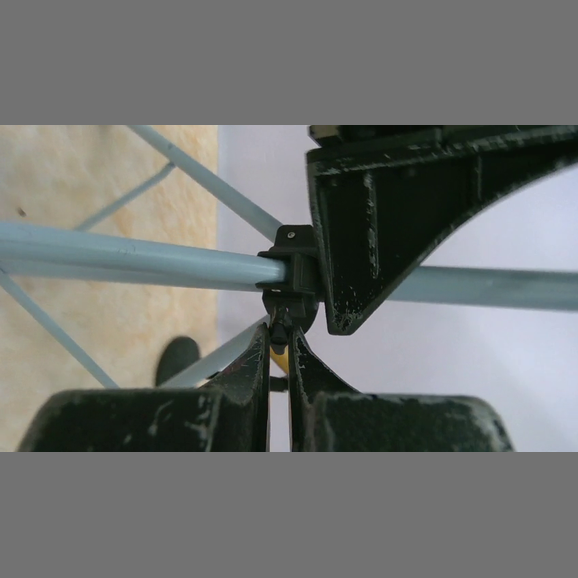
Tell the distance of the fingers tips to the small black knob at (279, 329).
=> approx. 0.6in
